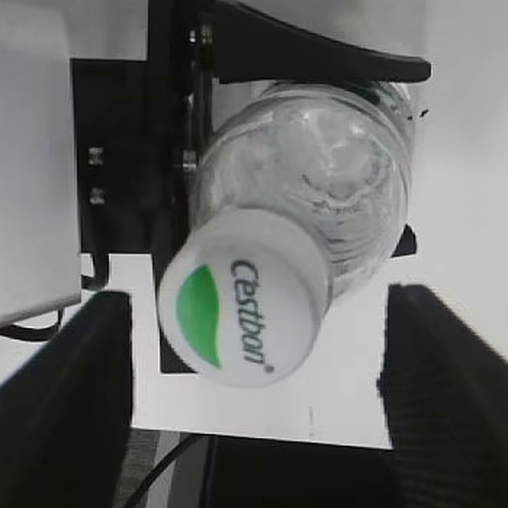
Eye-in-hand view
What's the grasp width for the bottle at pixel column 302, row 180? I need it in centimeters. 5.8 cm
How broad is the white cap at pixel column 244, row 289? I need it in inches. 1.2 in
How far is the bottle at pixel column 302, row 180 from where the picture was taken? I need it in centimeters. 18.2 cm
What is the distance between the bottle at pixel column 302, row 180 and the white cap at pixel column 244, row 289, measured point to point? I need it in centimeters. 5.8 cm
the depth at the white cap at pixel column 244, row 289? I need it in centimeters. 12.9 cm
